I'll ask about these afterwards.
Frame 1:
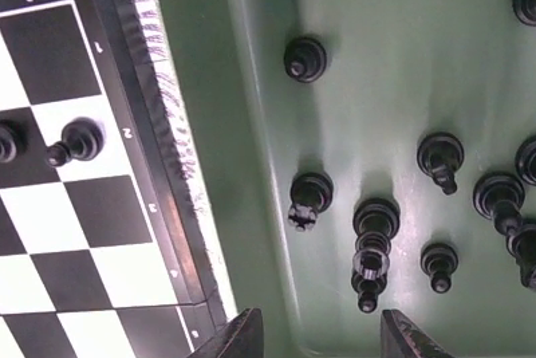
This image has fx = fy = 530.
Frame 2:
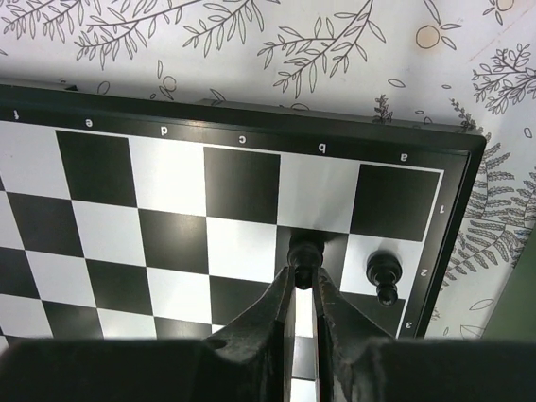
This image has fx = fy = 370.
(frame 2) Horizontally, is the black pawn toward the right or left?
right

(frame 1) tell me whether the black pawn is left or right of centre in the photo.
left

